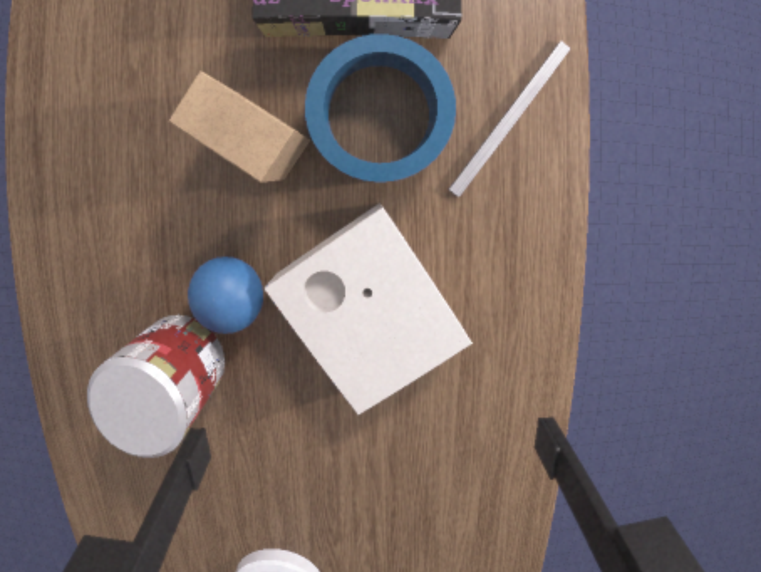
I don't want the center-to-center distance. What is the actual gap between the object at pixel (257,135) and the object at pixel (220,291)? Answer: 7 cm
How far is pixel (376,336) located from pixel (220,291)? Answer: 11 cm
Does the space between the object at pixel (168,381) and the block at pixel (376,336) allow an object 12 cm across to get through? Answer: no
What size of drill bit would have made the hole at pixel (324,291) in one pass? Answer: 3 cm
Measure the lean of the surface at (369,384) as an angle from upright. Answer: 90 deg
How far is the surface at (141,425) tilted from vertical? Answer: 90 deg
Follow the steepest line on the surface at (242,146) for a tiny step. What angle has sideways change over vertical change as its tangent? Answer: 90 deg
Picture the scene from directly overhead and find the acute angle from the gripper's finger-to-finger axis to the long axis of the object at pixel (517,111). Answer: 52 deg
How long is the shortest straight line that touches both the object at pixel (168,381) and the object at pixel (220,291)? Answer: 1 cm
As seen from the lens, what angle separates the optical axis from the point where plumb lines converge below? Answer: 13 deg
